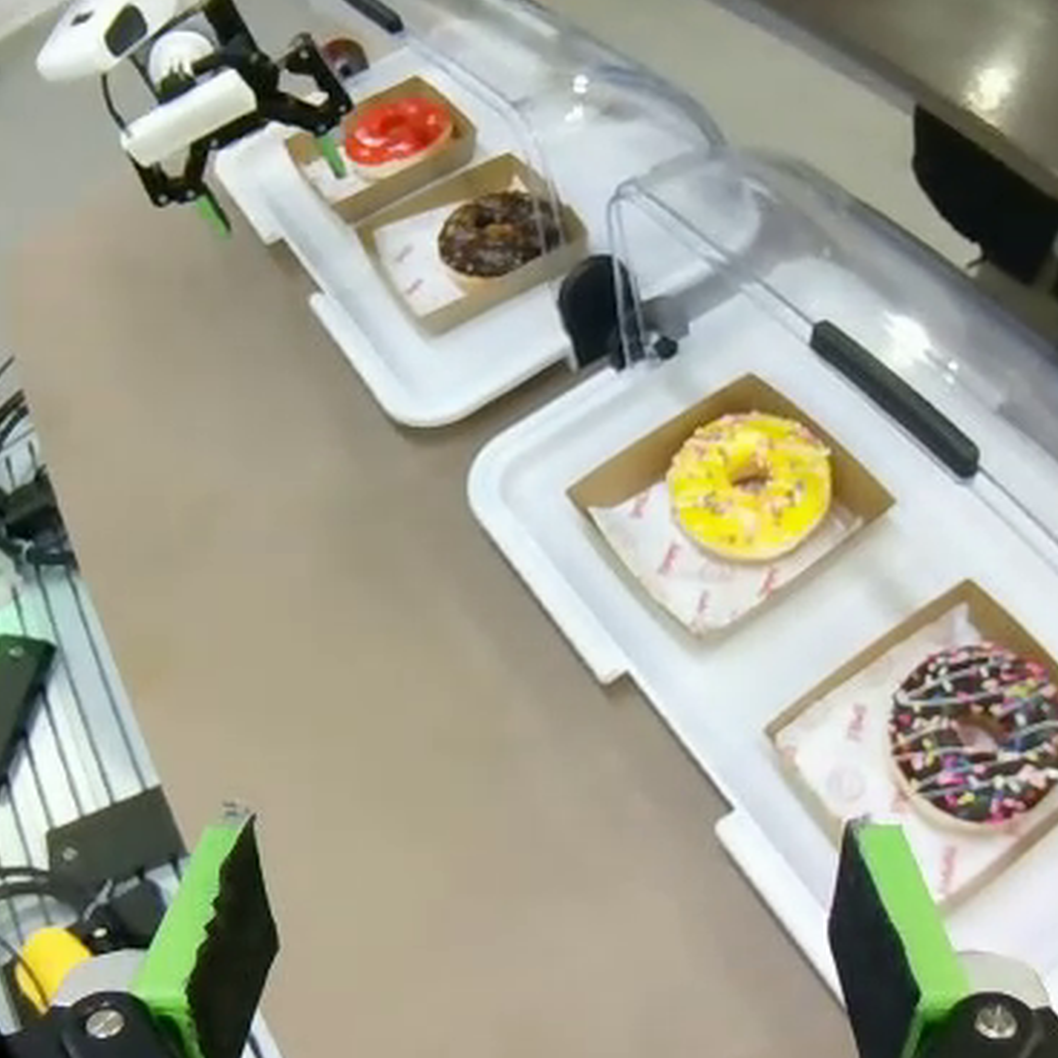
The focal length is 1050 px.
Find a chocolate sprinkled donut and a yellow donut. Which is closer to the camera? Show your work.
Chocolate sprinkled donut: pixel (505, 229), depth: about 75.7 cm
Yellow donut: pixel (748, 479), depth: about 58.8 cm
Compare the depths: 58.8 < 75.7
Answer: yellow donut
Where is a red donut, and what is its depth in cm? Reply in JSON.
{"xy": [390, 134], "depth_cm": 84.5}
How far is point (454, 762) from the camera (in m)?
0.573
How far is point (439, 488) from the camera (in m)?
0.675
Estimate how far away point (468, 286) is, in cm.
75.3
